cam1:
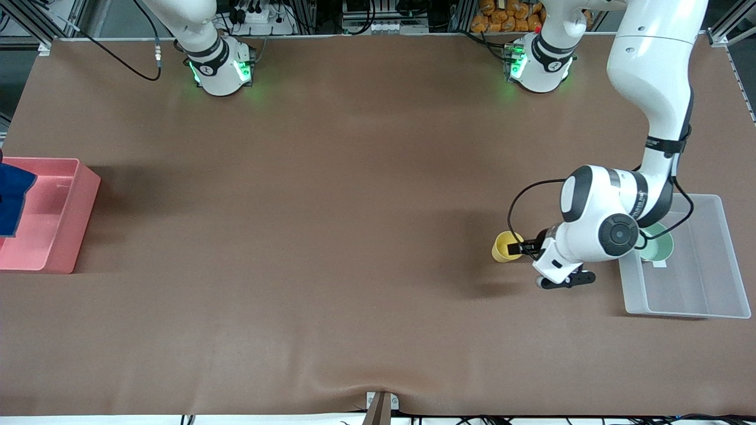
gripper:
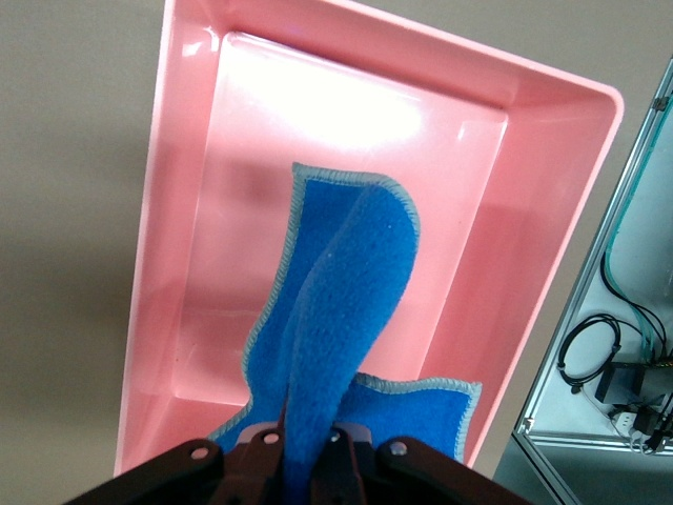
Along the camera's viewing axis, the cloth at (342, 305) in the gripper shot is 4.8 inches out.
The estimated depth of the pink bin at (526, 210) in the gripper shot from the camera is 11.0 inches.
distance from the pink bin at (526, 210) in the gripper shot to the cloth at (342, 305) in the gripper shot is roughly 8.2 inches
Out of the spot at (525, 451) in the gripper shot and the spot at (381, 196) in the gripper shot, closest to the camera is the spot at (381, 196) in the gripper shot.
